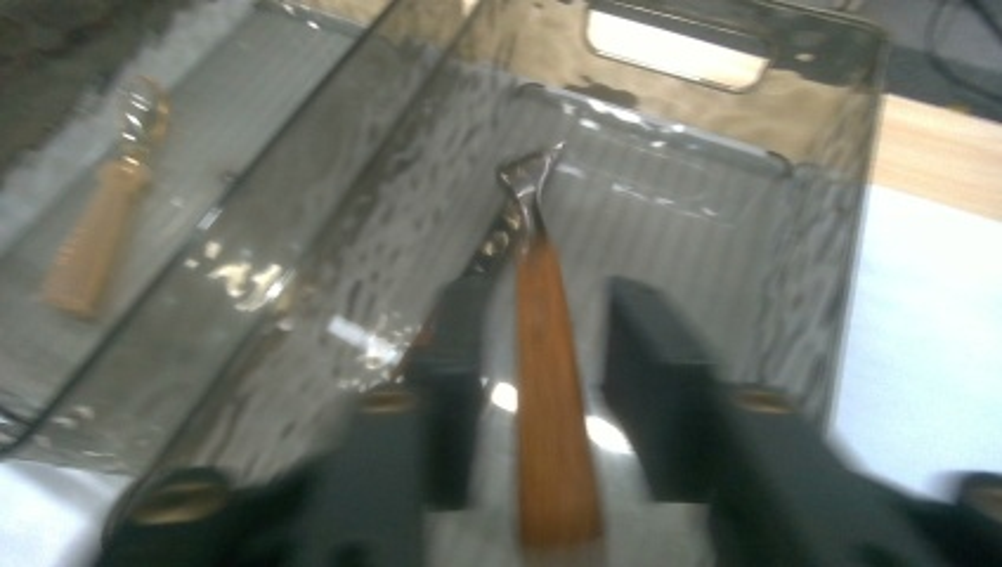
Input: How long is the wooden handle seen at x=88, y=251 from one end to the other? Tell me briefly.
Output: I'd guess 7.8 cm.
Input: What's the camera's distance to the wooden handle seen at x=88, y=251? Tell me briefly.
Output: Somewhere near 23.0 cm.
